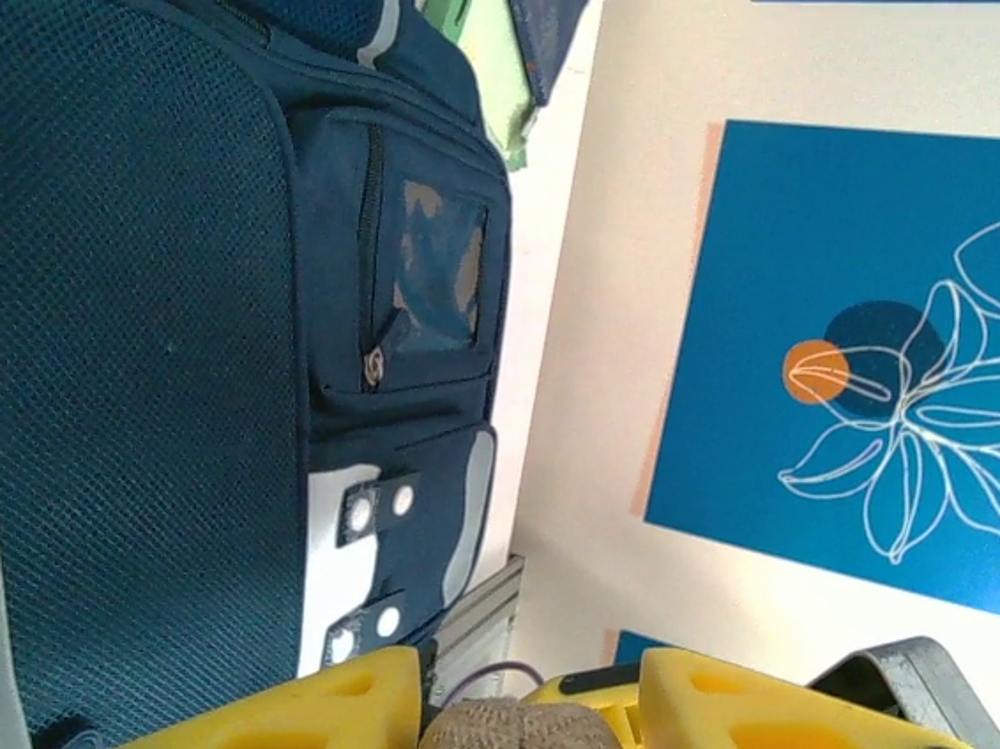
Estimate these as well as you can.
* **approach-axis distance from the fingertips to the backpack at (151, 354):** 0.100 m
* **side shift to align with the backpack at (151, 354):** left: 0.100 m
